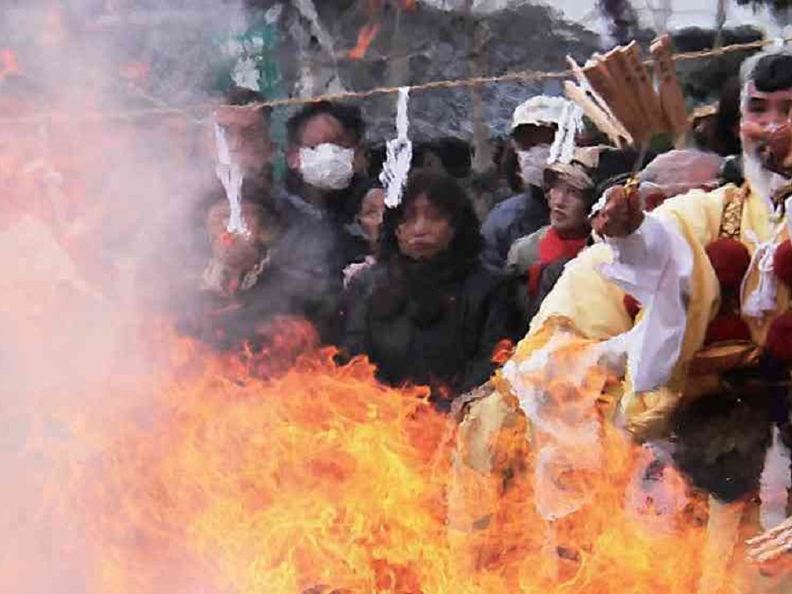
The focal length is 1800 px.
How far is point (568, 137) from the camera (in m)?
8.297
